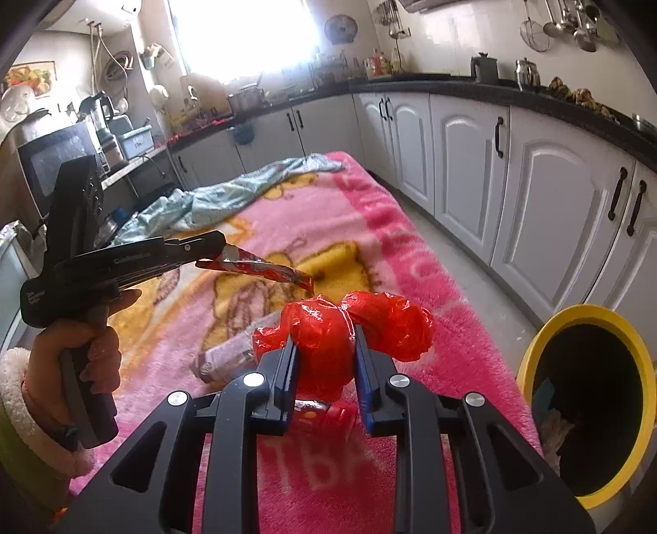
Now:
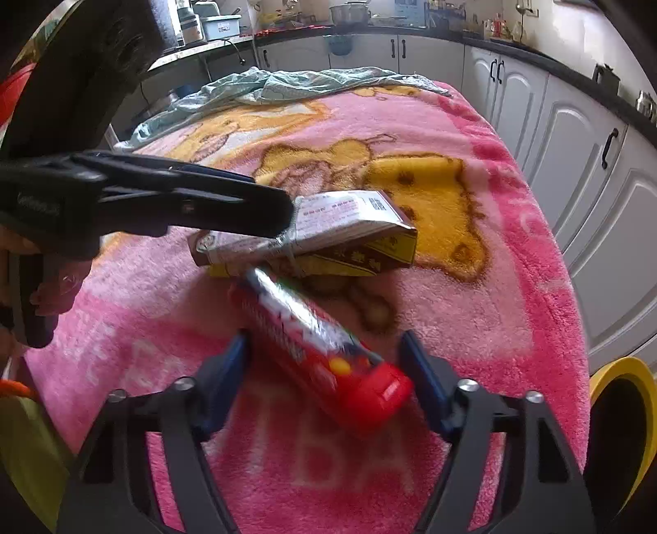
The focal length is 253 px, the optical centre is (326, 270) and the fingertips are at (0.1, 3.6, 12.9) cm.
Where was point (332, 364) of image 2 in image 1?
[306, 415]
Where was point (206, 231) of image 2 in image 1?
[202, 359]
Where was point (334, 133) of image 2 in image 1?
[260, 250]
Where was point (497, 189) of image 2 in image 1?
[389, 252]
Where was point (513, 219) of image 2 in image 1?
[404, 273]
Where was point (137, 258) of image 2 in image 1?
[151, 387]
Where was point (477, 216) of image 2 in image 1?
[376, 285]
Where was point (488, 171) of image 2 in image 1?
[379, 241]
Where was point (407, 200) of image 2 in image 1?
[324, 293]
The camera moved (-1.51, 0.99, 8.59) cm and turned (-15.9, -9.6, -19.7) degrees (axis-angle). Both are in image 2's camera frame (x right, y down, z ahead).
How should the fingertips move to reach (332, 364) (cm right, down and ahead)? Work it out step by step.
Same point in image 1: (306, 415)
Lens distortion: too large to triangulate
Depth ~ 8.7 cm
Right of the camera ~ 0.2 cm
Down from the camera ~ 3.4 cm
Offset = (right, down, depth) - fingertips = (0.2, 3.4, 8.7) - (0.1, 3.6, 12.9) = (0.1, -0.2, -4.2) cm
If I closed now, would that point be between the fingertips? maybe
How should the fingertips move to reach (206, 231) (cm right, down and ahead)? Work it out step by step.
Same point in image 1: (202, 359)
Lens distortion: too large to triangulate
Depth ~ 13.9 cm
Right of the camera ~ -7.3 cm
Down from the camera ~ -2.4 cm
Offset = (right, down, depth) - fingertips = (-7.3, -2.4, 13.9) - (0.1, 3.6, 12.9) = (-7.4, -6.0, 1.0) cm
If I closed now, would that point be between the fingertips? no
